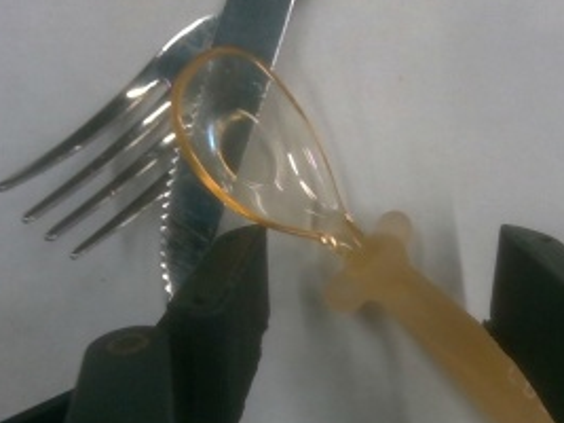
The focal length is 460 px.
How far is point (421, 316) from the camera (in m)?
0.106
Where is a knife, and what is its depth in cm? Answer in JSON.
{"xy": [256, 9], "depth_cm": 10.8}
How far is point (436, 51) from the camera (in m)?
0.119
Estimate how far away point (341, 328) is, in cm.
11.5
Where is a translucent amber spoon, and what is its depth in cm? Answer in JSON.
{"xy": [248, 138], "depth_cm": 10.9}
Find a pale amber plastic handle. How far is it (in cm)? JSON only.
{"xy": [379, 280], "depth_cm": 10.3}
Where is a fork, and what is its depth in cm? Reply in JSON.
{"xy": [136, 108], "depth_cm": 10.5}
